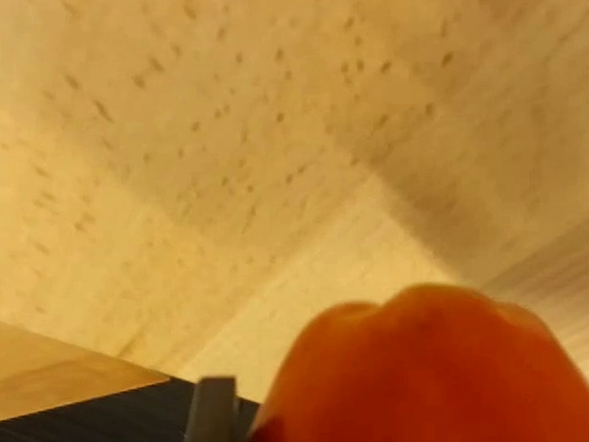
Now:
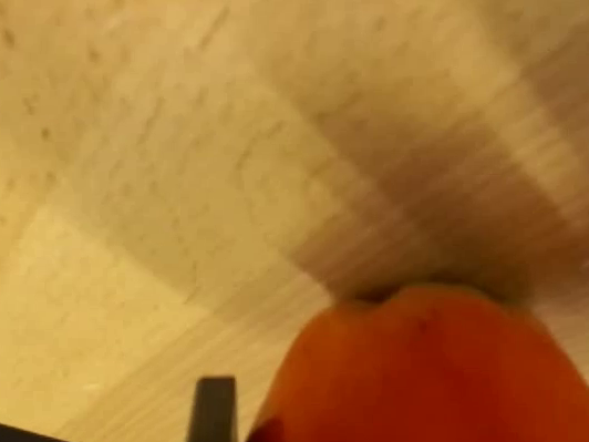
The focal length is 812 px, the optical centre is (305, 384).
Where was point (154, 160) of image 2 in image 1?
[550, 78]
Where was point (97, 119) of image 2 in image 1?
[512, 35]
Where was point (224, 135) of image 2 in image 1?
out of view
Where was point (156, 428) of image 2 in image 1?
hidden
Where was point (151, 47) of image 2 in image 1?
out of view
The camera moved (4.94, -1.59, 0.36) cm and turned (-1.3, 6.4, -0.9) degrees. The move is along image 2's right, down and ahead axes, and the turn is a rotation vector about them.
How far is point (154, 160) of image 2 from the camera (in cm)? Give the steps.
Match in image 1: (550, 78)
Lens distortion: small
Without the rotation = (550, 78) rotated by (1.3, -6.4, 0.9) degrees = (460, 69)
Parallax in x = 460 - 154 = 306 px
Pixels from centre = 460 - 305 = 155 px
Depth = (focal length * move right - pixels from centre * move ahead) / parallax = (812 * 4.94 - 155 * 0.36) / 306 = (4011.28 - 55.8) / 306 = 3955.48 / 306 = 12.9 cm
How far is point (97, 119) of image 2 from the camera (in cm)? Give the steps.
Match in image 1: (512, 35)
Lens distortion: small
Without the rotation = (512, 35) rotated by (1.3, -6.4, 0.9) degrees = (425, 24)
Parallax in x = 425 - 97 = 328 px
Pixels from centre = 425 - 305 = 120 px
Depth = (focal length * move right - pixels from centre * move ahead) / parallax = (812 * 4.94 - 120 * 0.36) / 328 = (4011.28 - 43.2) / 328 = 3968.08 / 328 = 12.1 cm
